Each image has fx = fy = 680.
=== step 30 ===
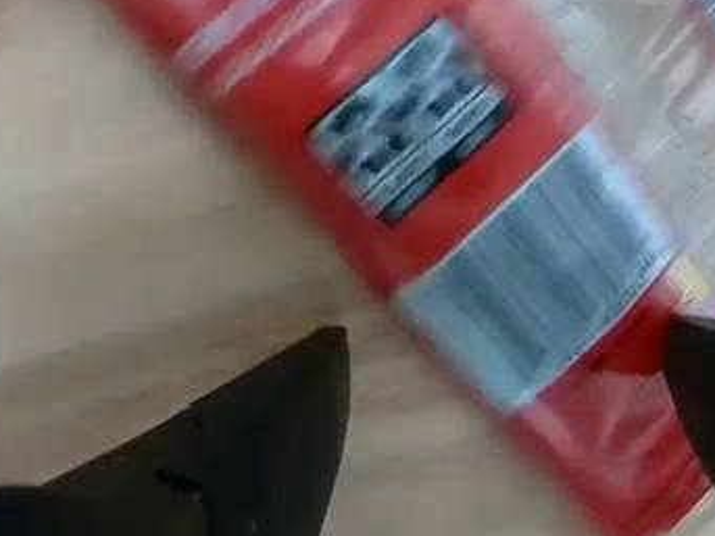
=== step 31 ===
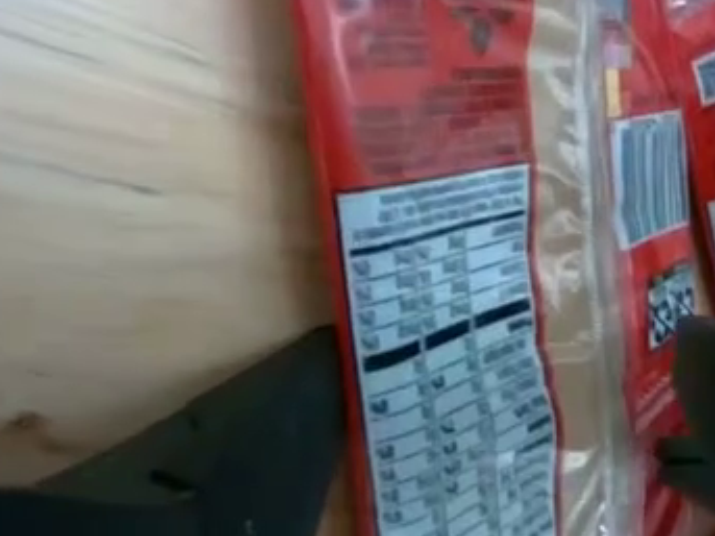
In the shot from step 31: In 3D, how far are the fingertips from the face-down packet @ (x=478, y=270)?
Roughly 15 mm
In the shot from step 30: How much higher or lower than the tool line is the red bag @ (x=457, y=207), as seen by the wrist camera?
27 mm up
